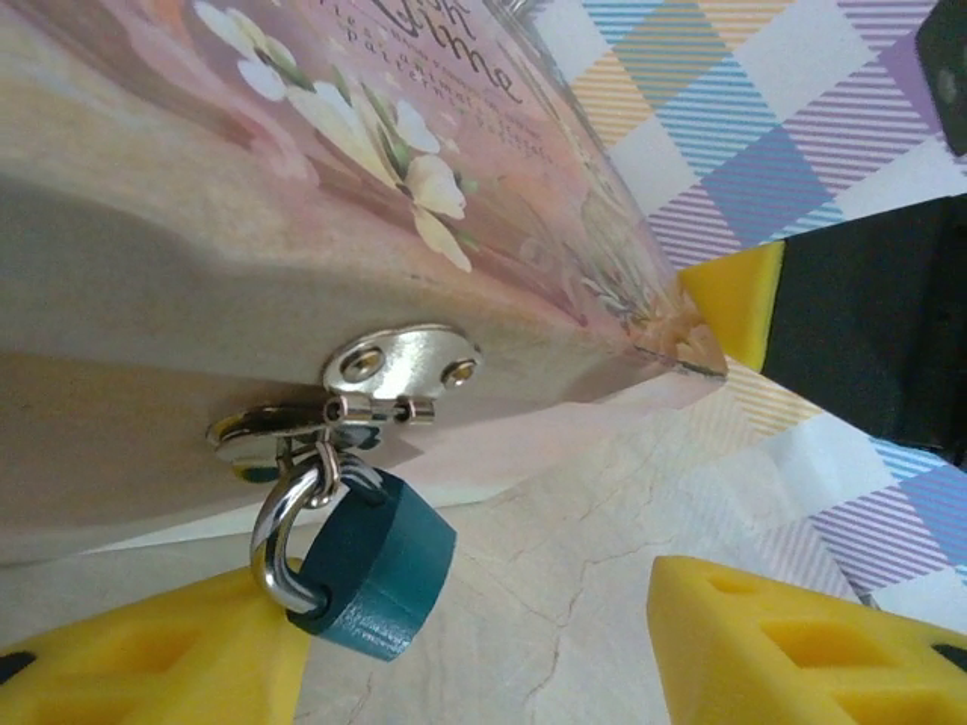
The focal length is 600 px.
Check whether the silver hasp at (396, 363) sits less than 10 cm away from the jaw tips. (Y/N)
Y.
